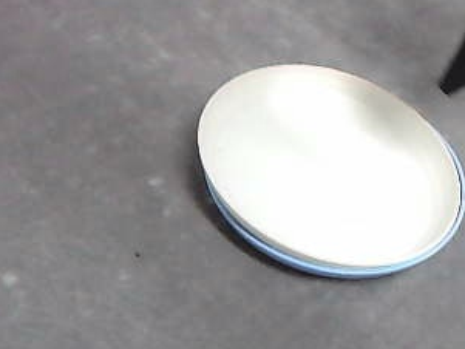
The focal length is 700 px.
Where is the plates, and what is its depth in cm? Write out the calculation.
Pixel: (332, 167)
Edges: (197, 129), (462, 218)
Apparent size = sqrt((462 - 197)^2 + (218 - 129)^2) = 280 px
True size ≈ 20.5 cm
Distance = focal length * true size / apparent size = 700 * 20.5 / 280 = 51.2 cm
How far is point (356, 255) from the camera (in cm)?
49.6
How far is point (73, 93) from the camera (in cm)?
55.9
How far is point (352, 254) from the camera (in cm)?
49.6
